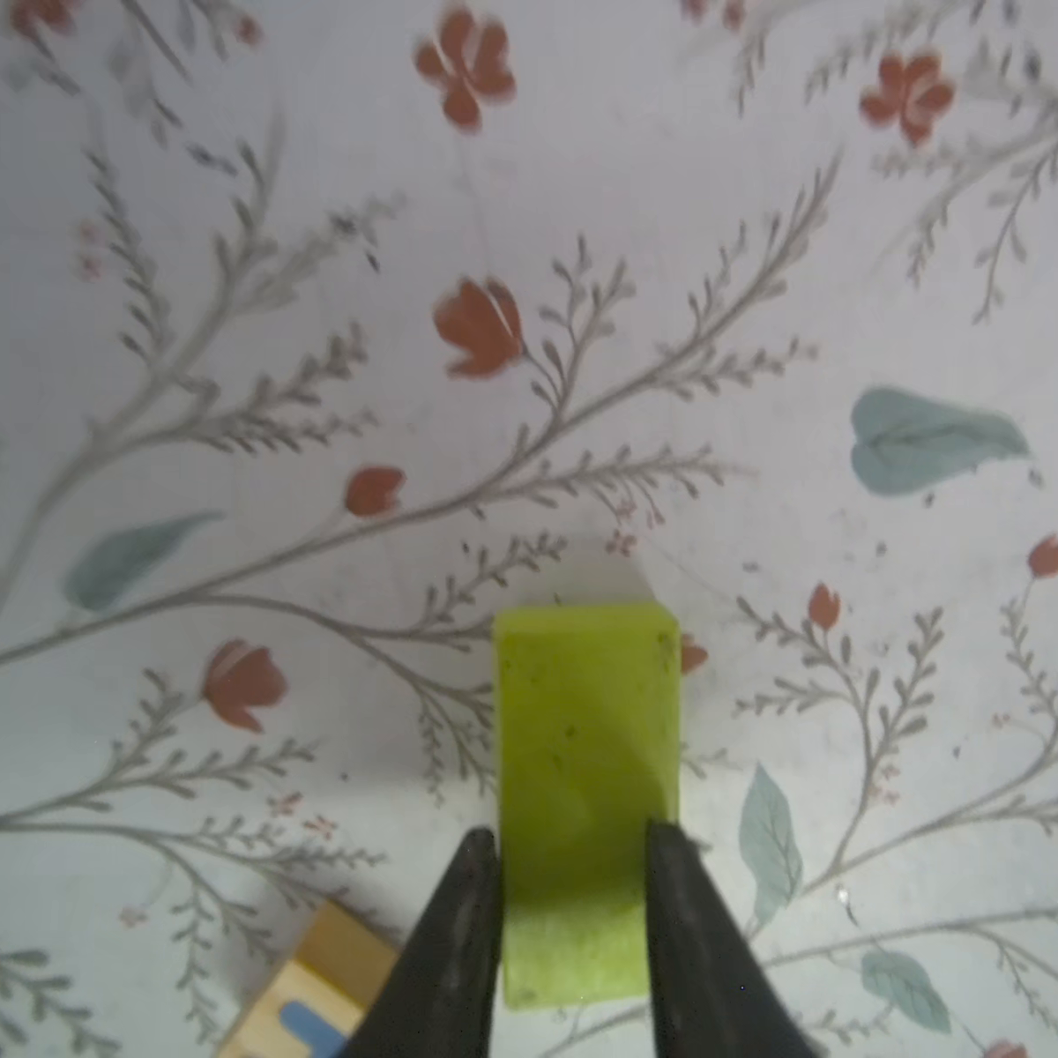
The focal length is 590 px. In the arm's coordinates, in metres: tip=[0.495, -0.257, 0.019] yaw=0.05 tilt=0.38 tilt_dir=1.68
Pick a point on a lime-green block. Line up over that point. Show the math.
Lime-green block: at (587, 715)
Spot straight below the gripper: (575, 861)
Gap right in the image ≈ 0.001 m
Gap up in the image ≈ 0.023 m
Image right, in the arm's axes = (cos(yaw), sin(yaw)) = (cos(0.05), sin(0.05)) = (0.999, 0.050)
Image up, in the arm's axes = (-sin(yaw), cos(yaw)) = (-0.050, 0.999)
Move = gap right × image right + gap up × image up = 0.001 × (0.999, 0.050) + 0.023 × (-0.050, 0.999) = (0.000, 0.023) m
Target = tip + move = (0.495, -0.257) + (0.000, 0.023) = (0.495, -0.234) m
Distance to move = √(0.000² + 0.023²) = 0.023 m
Lined up before moving (within 0.02 m)? 0.023 ≥ 0.02, so no
